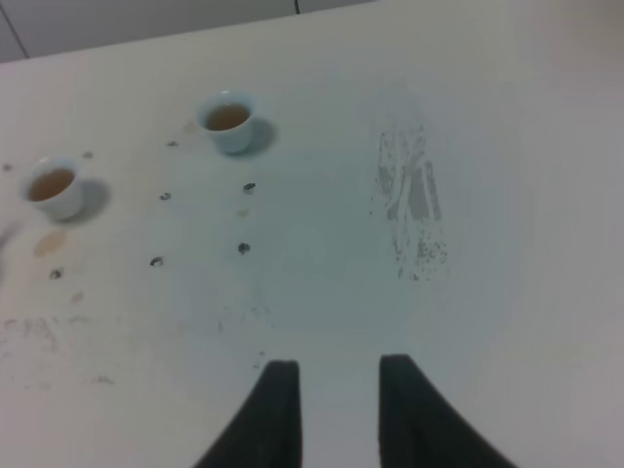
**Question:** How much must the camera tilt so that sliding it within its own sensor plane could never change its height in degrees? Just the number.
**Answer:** 42

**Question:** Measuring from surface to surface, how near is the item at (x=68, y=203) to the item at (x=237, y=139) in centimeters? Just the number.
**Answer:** 11.2

